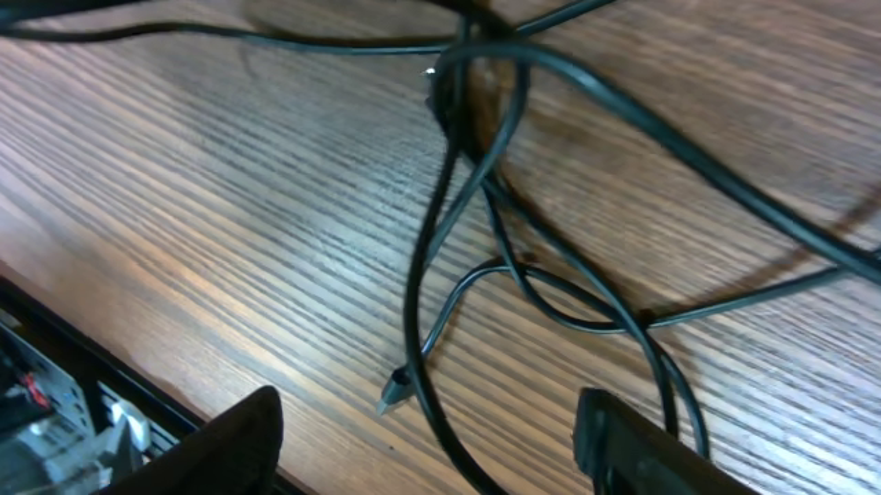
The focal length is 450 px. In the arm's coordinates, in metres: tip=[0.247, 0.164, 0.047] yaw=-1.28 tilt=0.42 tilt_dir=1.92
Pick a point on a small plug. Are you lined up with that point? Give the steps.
Small plug: pixel (395, 392)
Spot straight below the gripper: (511, 283)
Offset right in the picture ≈ -0.046 m
Offset up in the picture ≈ -0.066 m
Picture right, in the arm's axes = (cos(yaw), sin(yaw)) = (cos(-1.28), sin(-1.28)) = (0.287, -0.958)
Picture up, in the arm's axes = (-sin(yaw), cos(yaw)) = (0.958, 0.287)
Move = offset right * picture right + offset up * picture up = -0.046 * (0.287, -0.958) + (-0.066) * (0.958, 0.287) = (-0.076, 0.025) m
Goal = tip + move = (0.247, 0.164) + (-0.076, 0.025) = (0.171, 0.189) m
Distance to move = sqrt((-0.076)^2 + 0.025^2) = 0.080 m
Lined up (within 0.02 m)? 0.080 >= 0.02, so no
